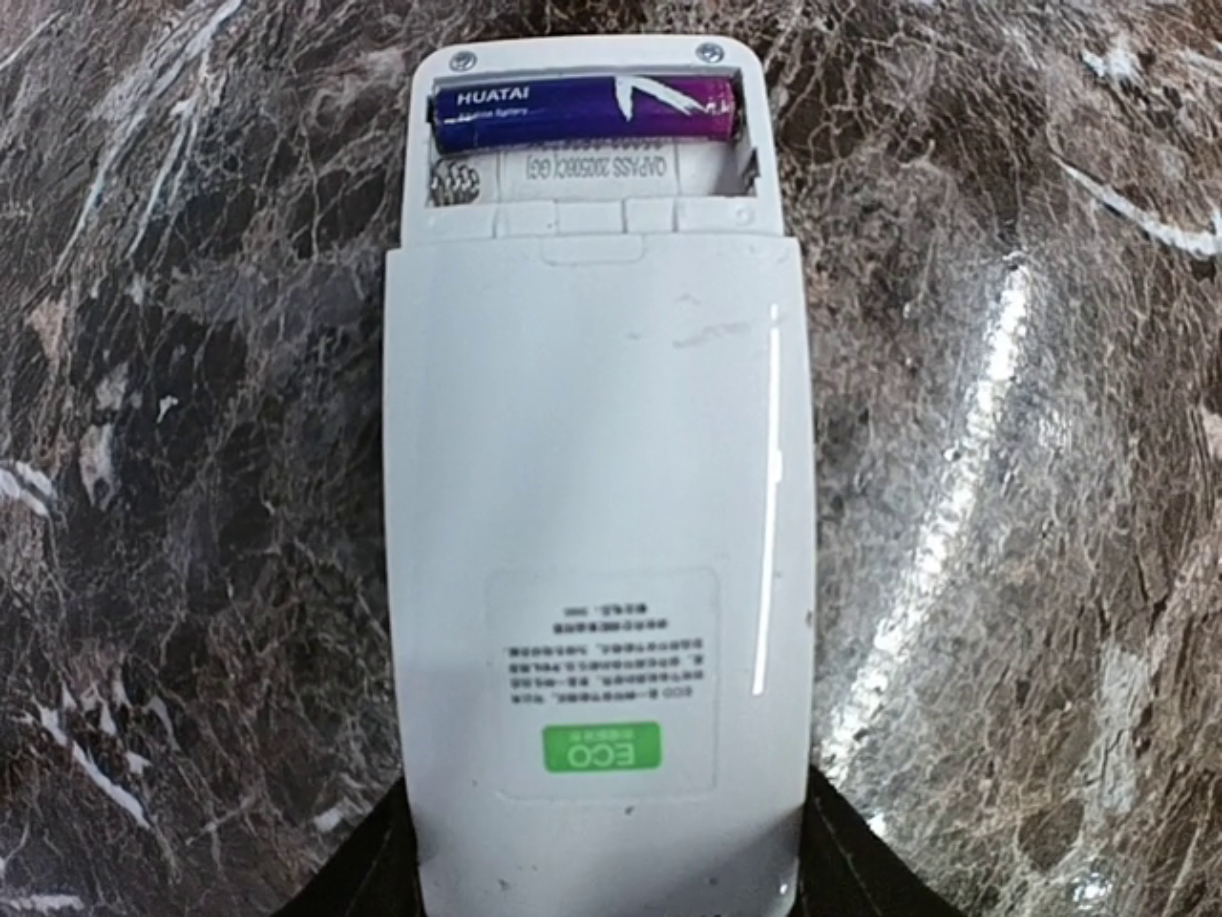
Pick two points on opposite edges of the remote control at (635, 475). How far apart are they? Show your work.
Real size ≈ 5.3 cm
Edge pixels: (384, 475), (812, 475)
Size in pixels = 812 − 384 = 428 px
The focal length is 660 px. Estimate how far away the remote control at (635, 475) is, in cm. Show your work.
Distance from the camera = focal length × real size ÷ size in pixels = 660 × 5.3 ÷ 428 = 8.2 cm
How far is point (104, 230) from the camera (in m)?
0.105
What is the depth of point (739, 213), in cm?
8.0
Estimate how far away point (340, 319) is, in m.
0.100
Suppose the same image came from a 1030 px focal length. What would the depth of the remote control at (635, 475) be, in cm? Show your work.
Distance from the camera = focal length × real size ÷ size in pixels = 1030 × 5.3 ÷ 428 = 12.8 cm
